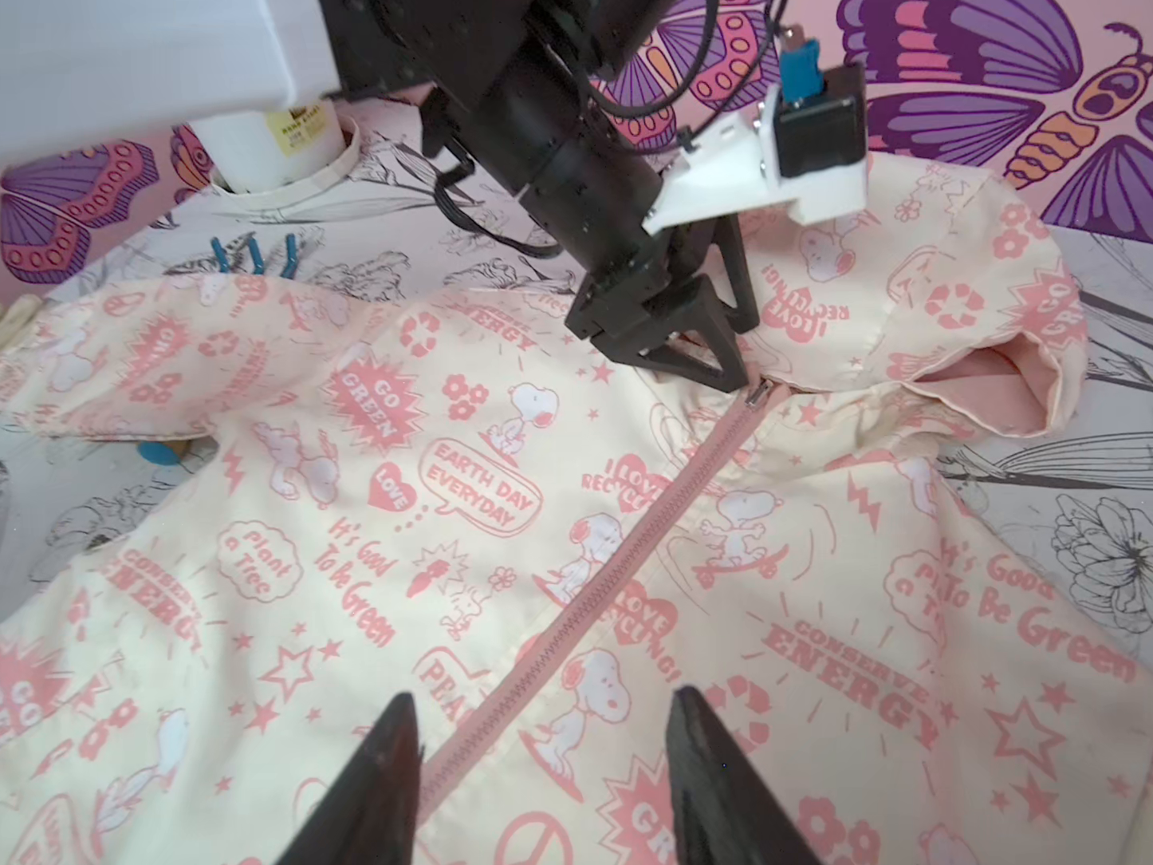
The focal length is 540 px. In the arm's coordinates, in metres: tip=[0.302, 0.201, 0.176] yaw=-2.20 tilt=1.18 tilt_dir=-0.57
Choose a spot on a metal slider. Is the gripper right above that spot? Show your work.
Metal slider: at (757, 394)
Spot straight below the gripper: (603, 832)
Error right in the image: about 0.102 m
Error up in the image: about 0.191 m
Image right, in the arm's axes = (cos(yaw), sin(yaw)) = (cos(-2.20), sin(-2.20)) = (-0.589, -0.808)
Image up, in the arm's axes = (-sin(yaw), cos(yaw)) = (0.808, -0.589)
Move = error right * image right + error up * image up = 0.102 * (-0.589, -0.808) + 0.191 * (0.808, -0.589) = (0.094, -0.195) m
Target = tip + move = (0.302, 0.201) + (0.094, -0.195) = (0.396, 0.006) m
Length of the move = sqrt(0.094^2 + (-0.195)^2) = 0.216 m
Lined up (within 0.02 m)? 0.216 >= 0.02, so no
